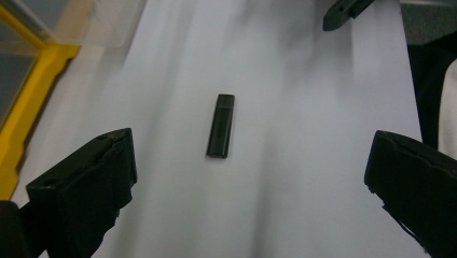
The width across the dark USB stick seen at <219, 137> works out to 1.5 cm.
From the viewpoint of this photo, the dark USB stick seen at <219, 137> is 20.6 cm away.
